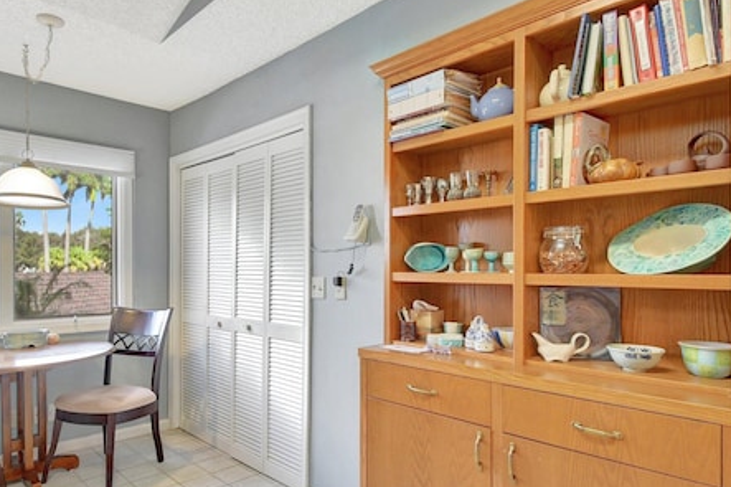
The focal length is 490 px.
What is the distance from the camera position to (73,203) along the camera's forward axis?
11.1 feet

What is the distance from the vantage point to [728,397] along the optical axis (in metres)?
1.33

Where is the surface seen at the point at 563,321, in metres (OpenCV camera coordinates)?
(0.70, 0.29, 1.83)

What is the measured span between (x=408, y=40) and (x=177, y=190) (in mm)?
2299

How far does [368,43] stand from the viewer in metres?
2.46

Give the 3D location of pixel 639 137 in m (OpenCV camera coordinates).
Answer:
(0.89, -0.34, 1.76)

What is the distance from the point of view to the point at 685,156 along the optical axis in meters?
1.66

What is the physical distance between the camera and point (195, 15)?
243 centimetres

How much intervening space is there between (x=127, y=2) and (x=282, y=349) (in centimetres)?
199

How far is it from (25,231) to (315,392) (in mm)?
2303

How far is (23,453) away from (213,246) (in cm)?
173

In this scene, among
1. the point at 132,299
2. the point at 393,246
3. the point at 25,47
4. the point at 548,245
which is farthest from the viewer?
the point at 132,299

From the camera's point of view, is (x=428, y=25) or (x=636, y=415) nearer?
(x=636, y=415)

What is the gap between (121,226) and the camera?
357 cm

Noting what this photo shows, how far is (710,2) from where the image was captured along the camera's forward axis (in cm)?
148

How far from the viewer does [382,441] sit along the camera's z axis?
6.43 feet

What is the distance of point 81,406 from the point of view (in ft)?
8.53

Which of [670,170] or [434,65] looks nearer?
[670,170]

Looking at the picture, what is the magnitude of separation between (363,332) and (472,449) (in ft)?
2.74

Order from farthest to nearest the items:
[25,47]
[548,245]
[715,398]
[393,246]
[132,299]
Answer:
[132,299] → [25,47] → [393,246] → [548,245] → [715,398]

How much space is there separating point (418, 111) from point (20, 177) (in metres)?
2.08

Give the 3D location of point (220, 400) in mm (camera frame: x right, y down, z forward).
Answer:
(-1039, 1117, 3292)

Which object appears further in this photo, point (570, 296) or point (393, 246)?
point (393, 246)
